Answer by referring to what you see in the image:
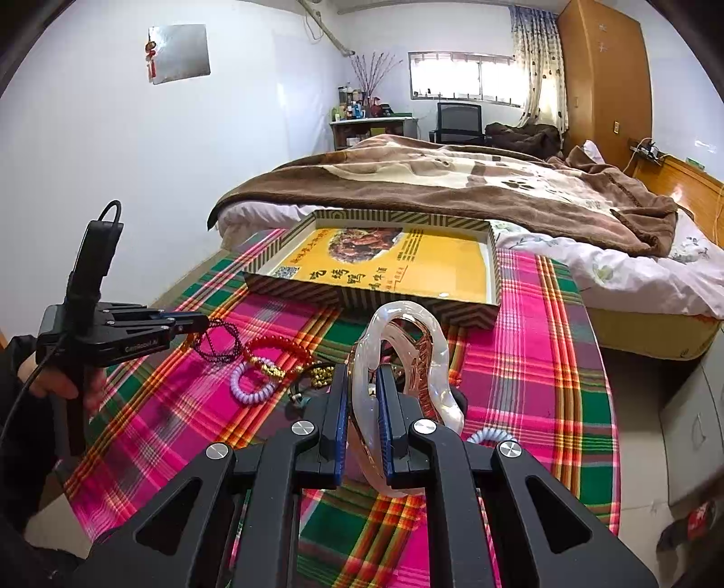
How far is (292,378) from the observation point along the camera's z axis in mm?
253

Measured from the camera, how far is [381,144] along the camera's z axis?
1.514m

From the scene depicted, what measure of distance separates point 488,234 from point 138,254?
4.801 ft

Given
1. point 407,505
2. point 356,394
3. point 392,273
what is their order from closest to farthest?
point 356,394 → point 407,505 → point 392,273

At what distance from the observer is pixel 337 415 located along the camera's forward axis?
0.087 metres

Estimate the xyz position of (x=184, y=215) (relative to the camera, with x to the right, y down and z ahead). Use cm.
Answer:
(-95.5, -48.6, 125.0)

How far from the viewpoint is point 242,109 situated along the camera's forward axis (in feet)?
4.417

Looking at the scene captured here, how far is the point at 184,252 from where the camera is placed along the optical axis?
4.288 feet

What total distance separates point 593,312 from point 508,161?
1.256 metres

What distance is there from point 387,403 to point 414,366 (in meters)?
0.045

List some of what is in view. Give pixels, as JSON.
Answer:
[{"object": "brown blanket", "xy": [475, 181]}, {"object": "bracelet", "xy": [218, 340]}]

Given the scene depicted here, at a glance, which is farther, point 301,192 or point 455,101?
point 455,101

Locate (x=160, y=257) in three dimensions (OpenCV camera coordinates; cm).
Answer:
(-104.0, -24.3, 117.3)

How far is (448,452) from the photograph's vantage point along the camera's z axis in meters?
0.067

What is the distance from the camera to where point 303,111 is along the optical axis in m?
1.857

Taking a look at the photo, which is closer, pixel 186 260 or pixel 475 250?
pixel 475 250

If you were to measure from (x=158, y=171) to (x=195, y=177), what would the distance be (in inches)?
9.60

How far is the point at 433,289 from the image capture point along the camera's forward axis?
0.336 metres
